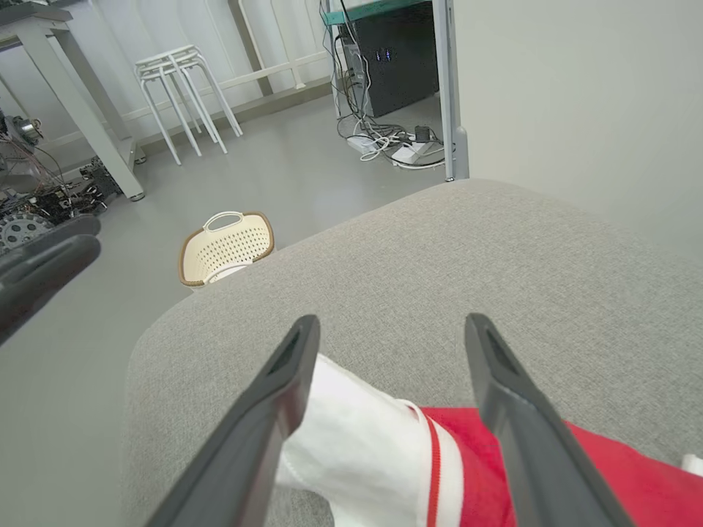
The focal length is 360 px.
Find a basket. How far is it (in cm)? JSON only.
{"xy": [228, 245], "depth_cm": 94.5}
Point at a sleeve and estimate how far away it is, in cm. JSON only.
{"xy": [356, 440], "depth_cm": 14.9}
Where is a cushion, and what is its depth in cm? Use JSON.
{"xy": [539, 292], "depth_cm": 28.1}
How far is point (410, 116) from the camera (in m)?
1.85
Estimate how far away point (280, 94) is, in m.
2.44
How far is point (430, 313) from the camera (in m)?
0.28
